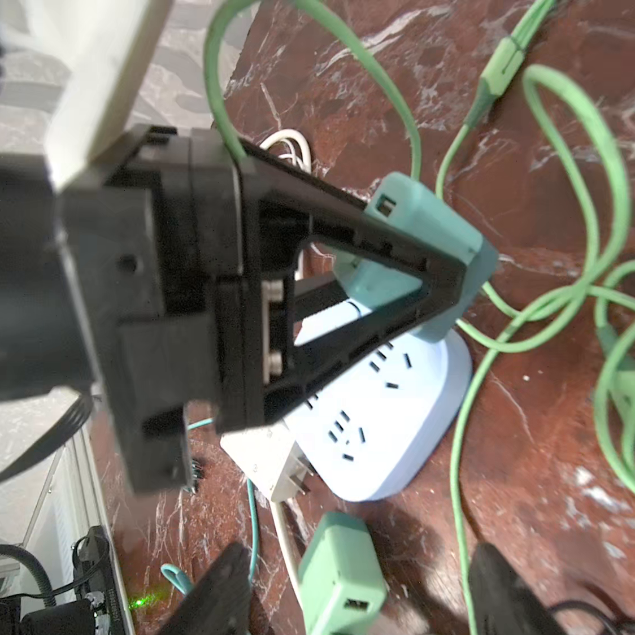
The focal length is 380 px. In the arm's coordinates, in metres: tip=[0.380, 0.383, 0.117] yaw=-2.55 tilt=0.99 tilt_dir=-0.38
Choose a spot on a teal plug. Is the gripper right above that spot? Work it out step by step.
Teal plug: pixel (404, 203)
Going straight down, the gripper lands at: (502, 515)
Offset right in the image ≈ 0.015 m (as if seen from straight overhead; perspective puts the point's pixel left of the landing spot)
Offset up in the image ≈ 0.095 m
Image right, in the arm's axes = (cos(yaw), sin(yaw)) = (cos(-2.55), sin(-2.55)) = (-0.830, -0.558)
Image up, in the arm's axes = (-sin(yaw), cos(yaw)) = (0.558, -0.830)
Move = offset right * image right + offset up * image up = 0.015 * (-0.830, -0.558) + 0.095 * (0.558, -0.830) = (0.041, -0.087) m
New position = tip + move = (0.380, 0.383) + (0.041, -0.087) = (0.421, 0.296) m
Distance to move = sqrt(0.041^2 + (-0.087)^2) = 0.096 m
Lined up (within 0.02 m)? 0.096 >= 0.02, so no
